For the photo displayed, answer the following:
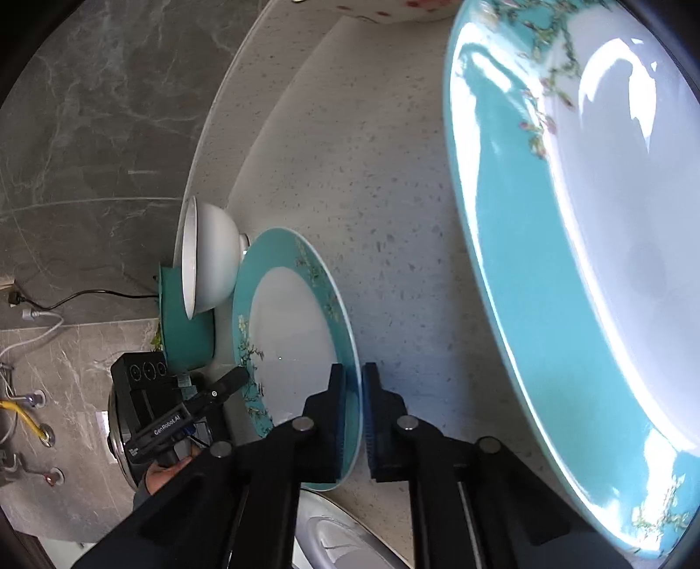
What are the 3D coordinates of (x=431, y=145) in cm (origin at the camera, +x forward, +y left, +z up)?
(10.0, -3.6, 6.9)

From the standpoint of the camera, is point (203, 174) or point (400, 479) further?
point (203, 174)

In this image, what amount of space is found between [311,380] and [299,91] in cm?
23.5

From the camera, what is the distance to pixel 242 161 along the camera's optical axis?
25.9 cm

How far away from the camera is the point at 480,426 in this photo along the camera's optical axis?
93 mm

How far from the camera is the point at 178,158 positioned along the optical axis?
230 millimetres

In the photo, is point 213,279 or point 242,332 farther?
point 242,332

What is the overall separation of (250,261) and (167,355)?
242 mm

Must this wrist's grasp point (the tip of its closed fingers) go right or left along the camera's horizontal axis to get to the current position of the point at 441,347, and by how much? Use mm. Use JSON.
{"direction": "right", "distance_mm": 38}

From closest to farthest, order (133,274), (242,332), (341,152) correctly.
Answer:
(341,152) → (242,332) → (133,274)

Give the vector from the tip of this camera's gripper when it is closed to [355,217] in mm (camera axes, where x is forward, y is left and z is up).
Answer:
(10, -2, 82)

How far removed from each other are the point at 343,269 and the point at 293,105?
0.528 ft

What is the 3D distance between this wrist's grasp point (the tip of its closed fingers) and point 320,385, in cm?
4.2

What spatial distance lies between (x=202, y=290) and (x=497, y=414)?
0.224 meters

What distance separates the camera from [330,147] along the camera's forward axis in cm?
15.0

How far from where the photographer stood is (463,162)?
0.065 metres

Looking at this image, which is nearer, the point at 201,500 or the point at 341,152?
the point at 201,500

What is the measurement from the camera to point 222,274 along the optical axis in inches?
8.48

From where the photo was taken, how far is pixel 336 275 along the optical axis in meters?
0.153

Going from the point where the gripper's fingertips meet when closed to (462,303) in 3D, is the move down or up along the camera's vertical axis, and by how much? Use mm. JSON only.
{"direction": "up", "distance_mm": 36}

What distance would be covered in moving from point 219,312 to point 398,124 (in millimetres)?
345

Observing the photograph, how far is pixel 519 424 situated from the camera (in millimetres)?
80

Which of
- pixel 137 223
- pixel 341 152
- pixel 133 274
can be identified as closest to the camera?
pixel 341 152

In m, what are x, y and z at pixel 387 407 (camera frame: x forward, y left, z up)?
(0.097, -0.015, -0.040)

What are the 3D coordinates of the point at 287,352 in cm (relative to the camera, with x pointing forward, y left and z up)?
(19.5, 4.6, -3.8)

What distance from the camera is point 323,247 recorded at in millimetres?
160

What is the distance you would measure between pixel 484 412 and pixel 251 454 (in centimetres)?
8.8
